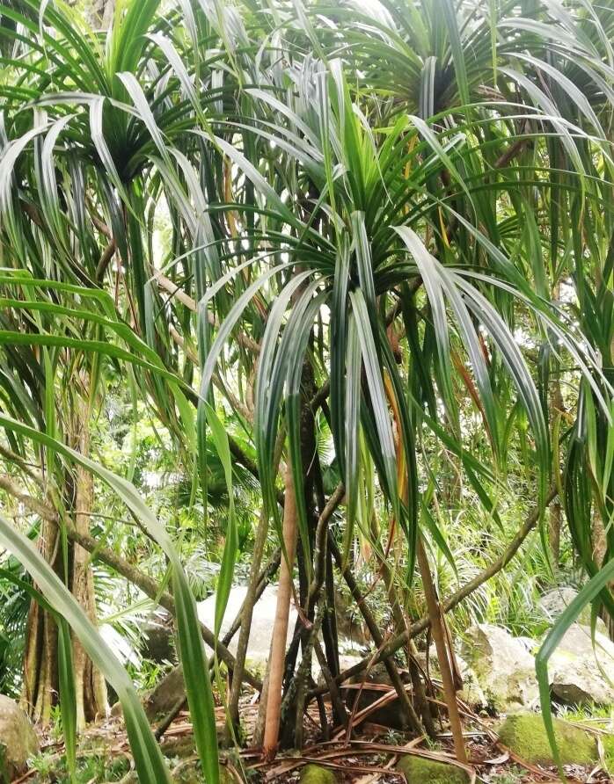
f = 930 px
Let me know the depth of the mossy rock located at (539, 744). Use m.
Roughly 4.237m from the viewpoint.
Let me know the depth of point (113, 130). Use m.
Roughly 3.612m from the viewpoint.
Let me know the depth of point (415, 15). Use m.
Roughly 3.616m from the viewpoint.
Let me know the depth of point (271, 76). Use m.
Roughly 3.842m from the viewpoint.
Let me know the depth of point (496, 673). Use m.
Roughly 5.646m from the viewpoint.
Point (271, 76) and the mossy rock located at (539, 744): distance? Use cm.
approx 317.5cm
